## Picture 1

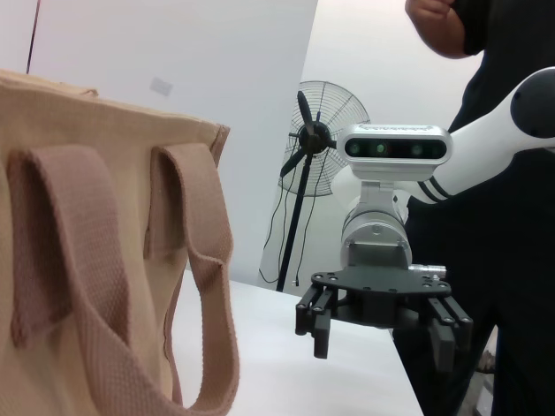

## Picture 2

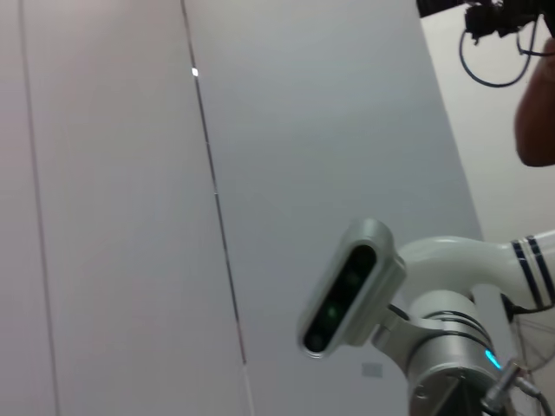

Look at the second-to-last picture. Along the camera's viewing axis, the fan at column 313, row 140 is 260 centimeters out.
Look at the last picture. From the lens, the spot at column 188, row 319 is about 75 centimeters away.
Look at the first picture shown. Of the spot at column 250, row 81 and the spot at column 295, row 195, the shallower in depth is the spot at column 250, row 81.
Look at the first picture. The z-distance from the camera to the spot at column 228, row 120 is 83 centimeters.
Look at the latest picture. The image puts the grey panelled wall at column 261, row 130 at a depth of 94 centimeters.
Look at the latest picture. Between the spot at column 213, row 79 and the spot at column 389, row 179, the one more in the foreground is the spot at column 389, row 179.
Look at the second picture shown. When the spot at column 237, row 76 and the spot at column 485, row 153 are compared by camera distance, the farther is the spot at column 485, row 153.
